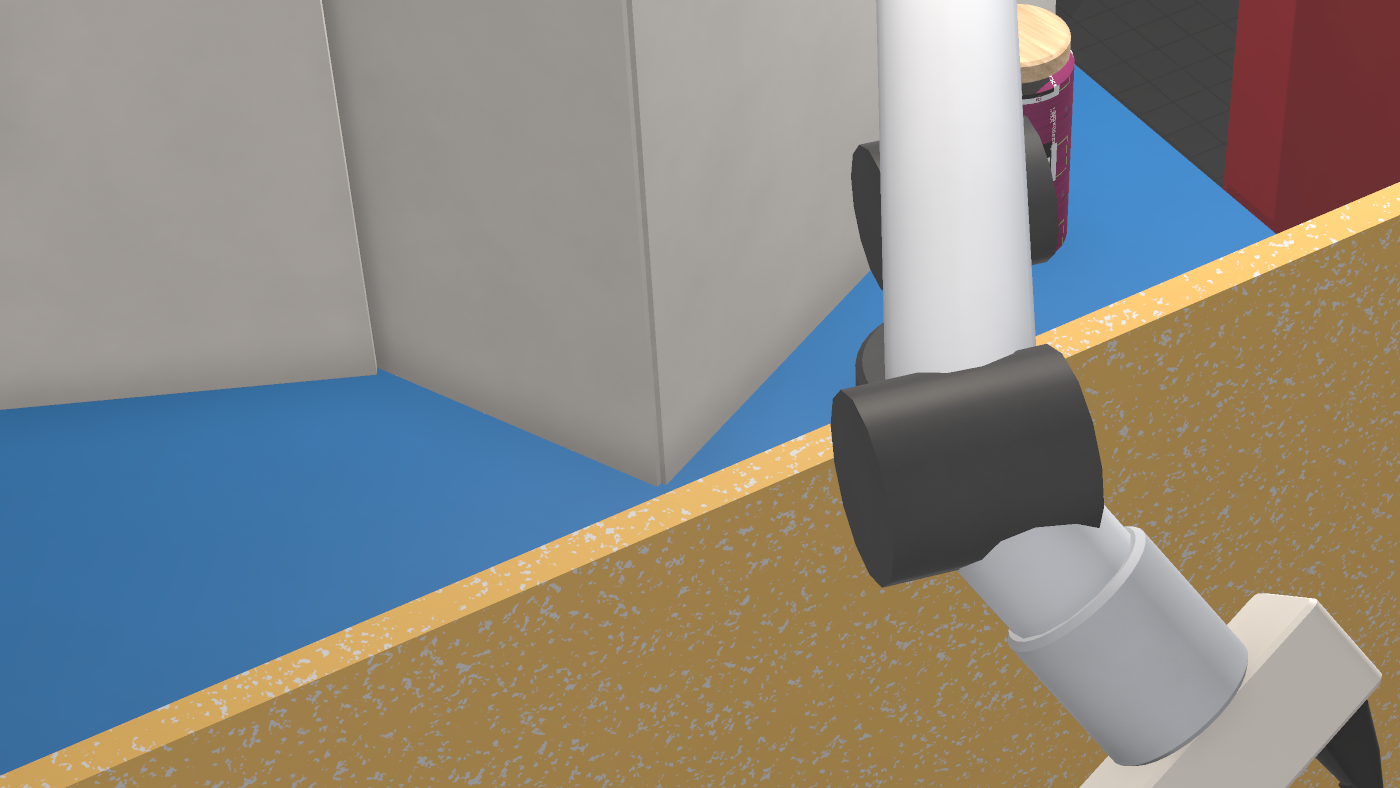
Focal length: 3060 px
I'm trying to figure out if the surface at (902,256) or the surface at (1182,22) is closer to the camera. Which?
a: the surface at (902,256)
b: the surface at (1182,22)
a

I'm trying to figure out if the surface at (646,667) or the surface at (687,34) is closer to the camera. Which?
a: the surface at (687,34)
b: the surface at (646,667)
b

distance camera the surface at (332,59)
a: 2.46 metres
b: 1.68 metres
b

Is the surface at (767,41) nearer than 4 metres to the camera or not?
a: Yes
b: No
a

depth of the surface at (402,251)
a: 0.80 metres
b: 1.18 metres
c: 1.74 metres
c

From the surface at (402,251), how far is the surface at (687,34)?
a: 0.25 metres
b: 0.15 metres
a

